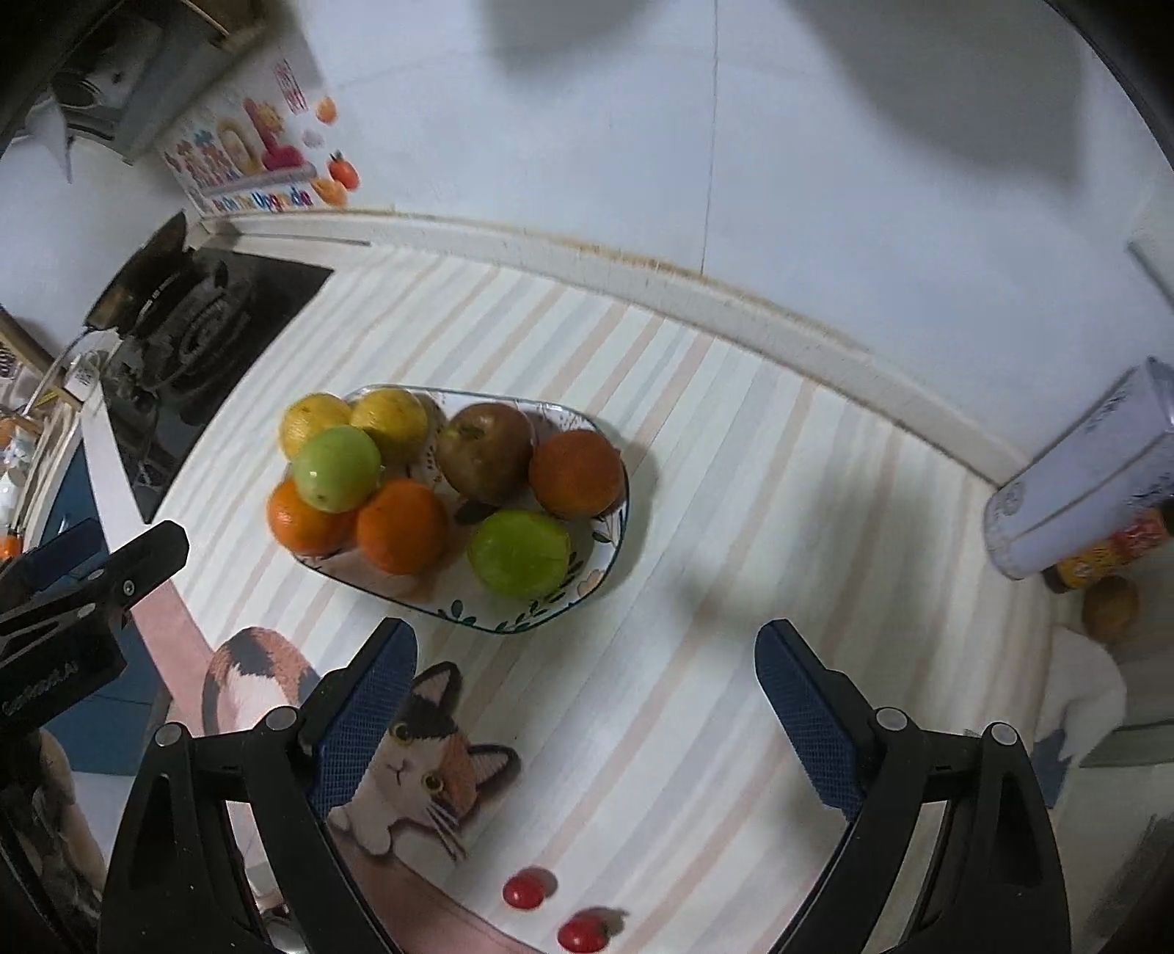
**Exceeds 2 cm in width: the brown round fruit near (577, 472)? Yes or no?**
yes

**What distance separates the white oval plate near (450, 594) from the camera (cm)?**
27.4 cm

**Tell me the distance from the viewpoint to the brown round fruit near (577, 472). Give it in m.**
0.247 m

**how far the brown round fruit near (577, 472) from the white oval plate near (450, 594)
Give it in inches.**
4.5 in

